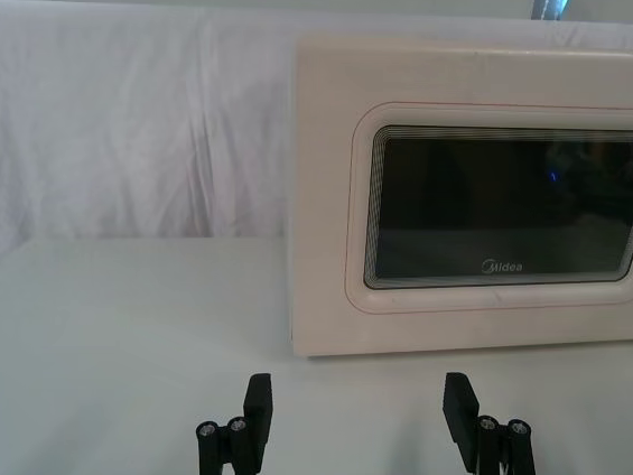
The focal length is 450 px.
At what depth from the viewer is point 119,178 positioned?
0.649 metres

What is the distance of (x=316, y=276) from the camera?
32.8 centimetres

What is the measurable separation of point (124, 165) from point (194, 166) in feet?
0.317

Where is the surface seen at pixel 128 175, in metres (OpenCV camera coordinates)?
(-0.271, -0.090, 0.648)

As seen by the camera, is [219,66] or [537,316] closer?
[537,316]

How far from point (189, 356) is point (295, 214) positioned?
6.87 inches

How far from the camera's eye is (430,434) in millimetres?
306

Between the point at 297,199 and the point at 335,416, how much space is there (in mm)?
159

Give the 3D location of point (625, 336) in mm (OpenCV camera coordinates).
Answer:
(278, 89, 386)

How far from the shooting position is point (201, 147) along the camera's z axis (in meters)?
0.645

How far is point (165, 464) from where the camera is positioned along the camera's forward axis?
0.289m

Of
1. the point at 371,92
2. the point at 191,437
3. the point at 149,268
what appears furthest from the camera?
the point at 149,268

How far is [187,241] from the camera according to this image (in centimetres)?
62.0

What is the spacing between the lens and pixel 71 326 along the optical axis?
0.431m

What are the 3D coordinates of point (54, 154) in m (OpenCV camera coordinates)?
(-0.365, -0.117, 0.627)

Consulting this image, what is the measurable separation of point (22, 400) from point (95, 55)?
44.5 centimetres

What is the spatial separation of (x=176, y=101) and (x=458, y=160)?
447 millimetres

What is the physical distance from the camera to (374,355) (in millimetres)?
383

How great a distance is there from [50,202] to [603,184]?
68.3 cm

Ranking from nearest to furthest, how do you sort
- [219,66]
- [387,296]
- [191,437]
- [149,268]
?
[191,437] → [387,296] → [149,268] → [219,66]

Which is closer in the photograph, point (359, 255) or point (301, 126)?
point (301, 126)

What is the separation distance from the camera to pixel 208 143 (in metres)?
0.644

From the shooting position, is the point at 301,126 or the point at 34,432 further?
the point at 34,432
